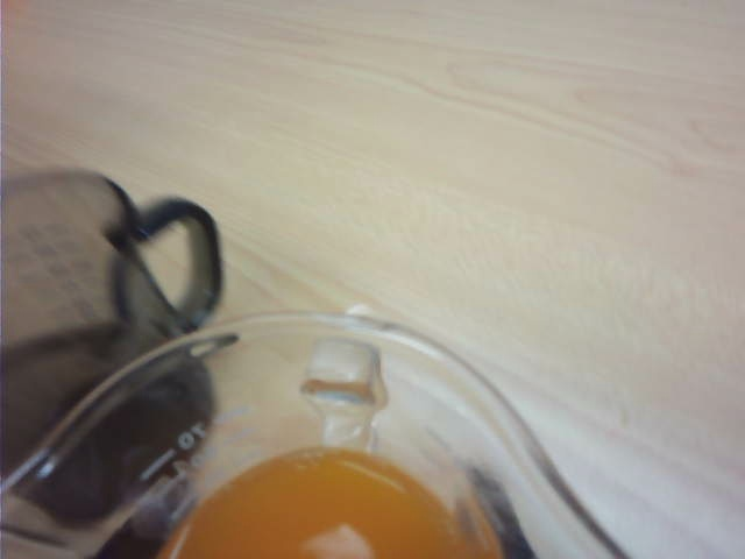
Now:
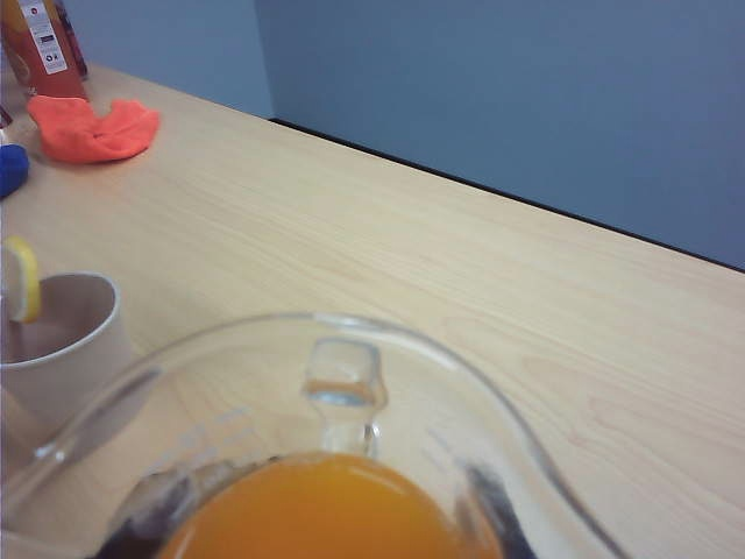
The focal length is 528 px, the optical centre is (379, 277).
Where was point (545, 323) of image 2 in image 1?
[598, 57]
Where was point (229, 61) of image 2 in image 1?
out of view
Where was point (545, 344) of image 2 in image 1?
[603, 77]
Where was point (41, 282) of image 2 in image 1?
out of view
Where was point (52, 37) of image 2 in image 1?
out of view
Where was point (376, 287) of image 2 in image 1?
[346, 50]
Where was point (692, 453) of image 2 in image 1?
out of view
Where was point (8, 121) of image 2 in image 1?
out of view
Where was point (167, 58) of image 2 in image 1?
out of view
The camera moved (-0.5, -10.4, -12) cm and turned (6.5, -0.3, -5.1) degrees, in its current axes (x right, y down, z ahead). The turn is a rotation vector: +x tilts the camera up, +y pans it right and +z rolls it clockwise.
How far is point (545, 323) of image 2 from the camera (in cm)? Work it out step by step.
Same point in image 1: (598, 57)
Lens distortion: small
Corrected for the turn = (598, 57) rotated by (-6.5, 0.3, 5.1) degrees = (608, 143)
Disparity in y = 143 - 323 = -180 px
Pixels from centre = 143 - 277 = -134 px
Depth = (focal length · move down - pixels from centre · move ahead) / disparity = (528 · (-10.4) - (-134) · (-12)) / (-180) = (-5491.2 - 1608) / (-180) = -7099.2 / (-180) = 39.4 cm
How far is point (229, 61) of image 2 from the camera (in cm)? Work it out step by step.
Same point in image 1: out of view, so can't triangulate
Depth by eye ≈ 225.9 cm
